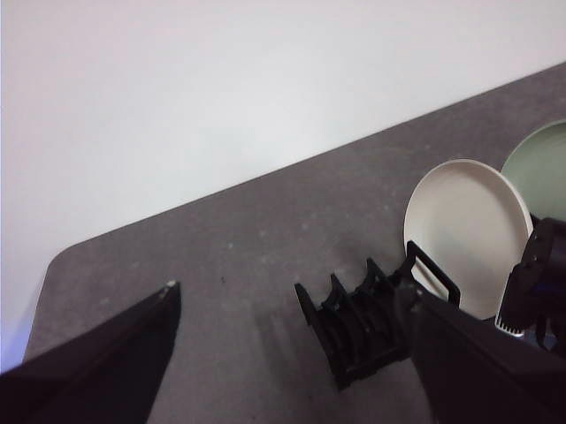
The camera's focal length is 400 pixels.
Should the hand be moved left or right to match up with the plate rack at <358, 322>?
right
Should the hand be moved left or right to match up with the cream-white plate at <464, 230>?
right
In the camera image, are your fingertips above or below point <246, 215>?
below
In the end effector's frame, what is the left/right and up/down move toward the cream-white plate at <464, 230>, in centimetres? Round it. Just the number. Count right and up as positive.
(22, -13)
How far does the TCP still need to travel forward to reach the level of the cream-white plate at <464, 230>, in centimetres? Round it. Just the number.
36
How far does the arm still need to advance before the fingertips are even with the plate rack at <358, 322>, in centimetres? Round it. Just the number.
33
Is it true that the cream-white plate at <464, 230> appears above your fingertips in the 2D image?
yes
